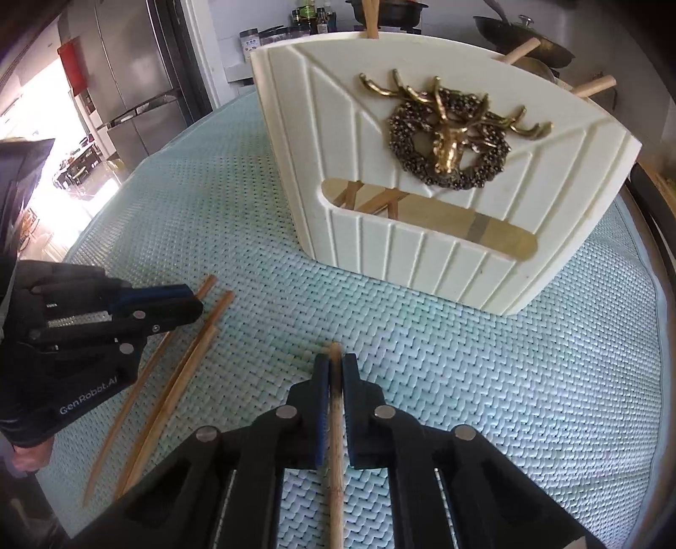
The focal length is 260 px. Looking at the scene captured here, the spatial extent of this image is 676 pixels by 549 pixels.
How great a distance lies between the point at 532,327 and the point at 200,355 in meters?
0.200

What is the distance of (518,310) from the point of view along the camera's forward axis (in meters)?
0.122

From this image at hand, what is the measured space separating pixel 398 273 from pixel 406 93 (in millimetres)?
92

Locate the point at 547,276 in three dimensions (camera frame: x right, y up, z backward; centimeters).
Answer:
(9.8, 0.7, -8.9)

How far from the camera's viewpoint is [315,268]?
0.532ft

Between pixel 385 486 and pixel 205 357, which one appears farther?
pixel 205 357

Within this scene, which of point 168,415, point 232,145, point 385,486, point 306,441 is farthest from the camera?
point 232,145

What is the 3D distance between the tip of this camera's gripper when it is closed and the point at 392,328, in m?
0.035

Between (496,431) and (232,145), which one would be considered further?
(232,145)

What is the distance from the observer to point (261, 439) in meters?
0.063

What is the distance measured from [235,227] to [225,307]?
0.233ft

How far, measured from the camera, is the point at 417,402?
11.4 centimetres

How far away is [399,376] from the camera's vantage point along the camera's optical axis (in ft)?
0.401

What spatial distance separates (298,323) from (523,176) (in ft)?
0.414

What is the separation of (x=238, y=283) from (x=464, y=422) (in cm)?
15.6

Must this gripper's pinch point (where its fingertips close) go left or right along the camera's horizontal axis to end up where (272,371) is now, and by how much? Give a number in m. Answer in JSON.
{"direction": "left", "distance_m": 0.033}

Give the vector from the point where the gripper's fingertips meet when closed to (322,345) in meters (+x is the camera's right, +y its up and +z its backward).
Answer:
(-0.007, 0.009, -0.005)

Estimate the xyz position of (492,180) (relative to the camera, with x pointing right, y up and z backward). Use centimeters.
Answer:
(5.1, 3.6, -6.7)

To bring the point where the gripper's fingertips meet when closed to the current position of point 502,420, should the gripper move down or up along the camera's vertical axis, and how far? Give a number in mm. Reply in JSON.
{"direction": "down", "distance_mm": 31}

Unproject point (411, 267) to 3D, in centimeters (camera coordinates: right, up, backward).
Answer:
(3.9, 1.2, -12.6)

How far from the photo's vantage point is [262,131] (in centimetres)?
28.4

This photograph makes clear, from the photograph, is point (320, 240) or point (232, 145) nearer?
point (320, 240)

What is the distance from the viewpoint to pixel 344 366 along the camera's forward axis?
10.8cm

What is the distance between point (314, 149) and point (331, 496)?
149 mm

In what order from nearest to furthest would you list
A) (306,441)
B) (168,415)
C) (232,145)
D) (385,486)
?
(306,441)
(385,486)
(168,415)
(232,145)

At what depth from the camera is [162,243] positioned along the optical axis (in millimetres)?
192

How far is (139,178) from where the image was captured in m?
0.280
